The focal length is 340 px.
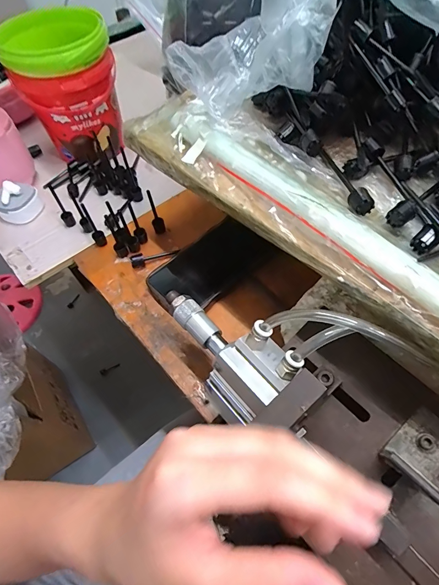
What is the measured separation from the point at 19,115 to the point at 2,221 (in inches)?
8.44

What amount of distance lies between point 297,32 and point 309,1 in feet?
0.055

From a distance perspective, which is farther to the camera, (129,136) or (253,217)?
(129,136)

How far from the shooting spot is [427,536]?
8.75 inches

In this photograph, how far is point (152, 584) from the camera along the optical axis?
140mm

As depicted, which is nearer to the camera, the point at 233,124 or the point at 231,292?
the point at 233,124

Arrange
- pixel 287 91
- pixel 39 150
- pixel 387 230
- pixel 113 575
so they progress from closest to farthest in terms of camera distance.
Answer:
pixel 113 575 → pixel 387 230 → pixel 287 91 → pixel 39 150

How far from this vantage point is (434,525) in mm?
223

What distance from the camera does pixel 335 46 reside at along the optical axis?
12.02 inches

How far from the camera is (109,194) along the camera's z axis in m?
0.502

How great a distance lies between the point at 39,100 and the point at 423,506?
582mm

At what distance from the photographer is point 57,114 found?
465mm

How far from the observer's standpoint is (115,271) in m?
0.419

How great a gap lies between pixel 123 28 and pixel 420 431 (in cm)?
101.7

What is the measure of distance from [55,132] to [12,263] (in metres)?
0.195

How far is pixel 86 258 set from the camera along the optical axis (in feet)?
1.430

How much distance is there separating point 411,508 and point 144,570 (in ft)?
0.629

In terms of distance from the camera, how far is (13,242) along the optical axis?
462 mm

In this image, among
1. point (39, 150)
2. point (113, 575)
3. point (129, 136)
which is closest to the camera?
point (113, 575)

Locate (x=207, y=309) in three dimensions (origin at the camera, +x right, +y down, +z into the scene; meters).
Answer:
(-0.013, 0.019, 0.374)

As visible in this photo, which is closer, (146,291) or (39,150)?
(146,291)

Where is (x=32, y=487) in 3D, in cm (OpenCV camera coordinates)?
(-14.6, 15.2, 26.3)

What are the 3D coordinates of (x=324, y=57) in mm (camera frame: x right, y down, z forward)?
(91, -203, 305)
